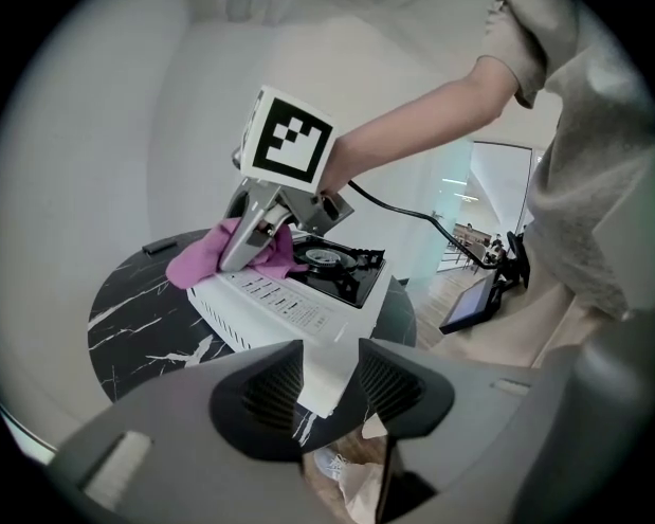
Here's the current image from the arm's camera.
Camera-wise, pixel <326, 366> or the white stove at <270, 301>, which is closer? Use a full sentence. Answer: For pixel <326, 366> versus the white stove at <270, 301>, closer to the camera is pixel <326, 366>.
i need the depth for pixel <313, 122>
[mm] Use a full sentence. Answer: Pixel <313, 122> appears at a camera distance of 98 millimetres.
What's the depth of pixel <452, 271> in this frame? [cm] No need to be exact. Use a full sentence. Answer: From where the picture was taken, pixel <452, 271> is about 316 centimetres away.
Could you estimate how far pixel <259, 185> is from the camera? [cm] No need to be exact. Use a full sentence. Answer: From where the picture was taken, pixel <259, 185> is about 14 centimetres away.
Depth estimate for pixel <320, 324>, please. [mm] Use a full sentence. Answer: From where the picture was taken, pixel <320, 324> is about 144 millimetres away.
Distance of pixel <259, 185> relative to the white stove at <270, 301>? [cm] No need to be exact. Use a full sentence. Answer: The distance of the white stove at <270, 301> from pixel <259, 185> is about 12 centimetres.
